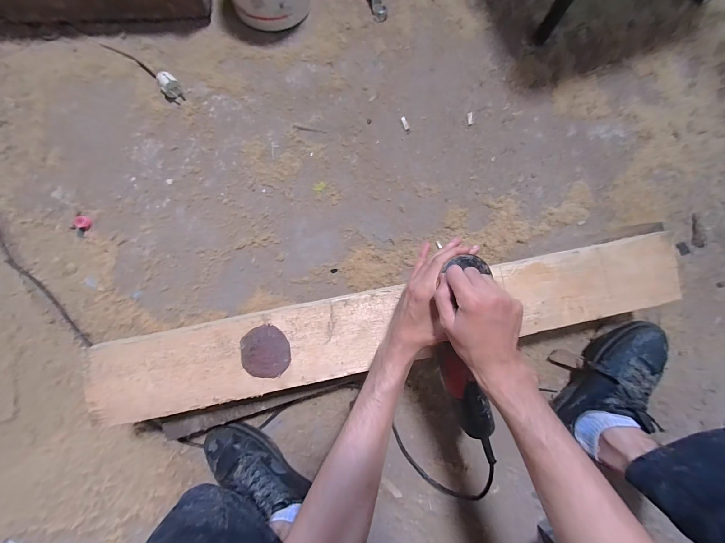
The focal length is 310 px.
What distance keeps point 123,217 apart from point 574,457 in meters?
0.81

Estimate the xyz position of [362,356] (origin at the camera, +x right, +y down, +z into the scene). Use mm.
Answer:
(0, 137, 504)

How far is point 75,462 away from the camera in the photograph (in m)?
0.61

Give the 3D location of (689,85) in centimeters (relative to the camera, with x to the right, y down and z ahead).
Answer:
(74.6, -42.7, 71.5)

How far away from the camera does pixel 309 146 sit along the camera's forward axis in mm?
663

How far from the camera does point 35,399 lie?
2.012 feet

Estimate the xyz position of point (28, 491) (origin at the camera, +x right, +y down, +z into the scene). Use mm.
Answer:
(-640, 423, 600)

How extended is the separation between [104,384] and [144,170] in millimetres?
415

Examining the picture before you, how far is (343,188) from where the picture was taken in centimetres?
65.5

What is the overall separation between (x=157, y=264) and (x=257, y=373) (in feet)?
1.07

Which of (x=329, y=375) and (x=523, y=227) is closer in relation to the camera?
(x=329, y=375)

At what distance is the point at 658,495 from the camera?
42.4cm

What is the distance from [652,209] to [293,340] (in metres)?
0.77

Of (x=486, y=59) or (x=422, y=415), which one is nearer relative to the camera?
(x=422, y=415)

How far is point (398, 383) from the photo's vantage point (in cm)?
38.1

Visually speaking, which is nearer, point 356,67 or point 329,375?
point 329,375

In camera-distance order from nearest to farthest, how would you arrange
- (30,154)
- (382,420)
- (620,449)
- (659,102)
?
(382,420) → (620,449) → (30,154) → (659,102)

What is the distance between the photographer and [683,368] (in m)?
0.64

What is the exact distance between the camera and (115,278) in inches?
24.31

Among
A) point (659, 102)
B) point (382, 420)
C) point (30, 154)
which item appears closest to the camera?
point (382, 420)

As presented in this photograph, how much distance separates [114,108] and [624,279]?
1007 mm

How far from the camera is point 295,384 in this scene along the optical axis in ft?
1.63

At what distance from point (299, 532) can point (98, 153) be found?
2.454 ft
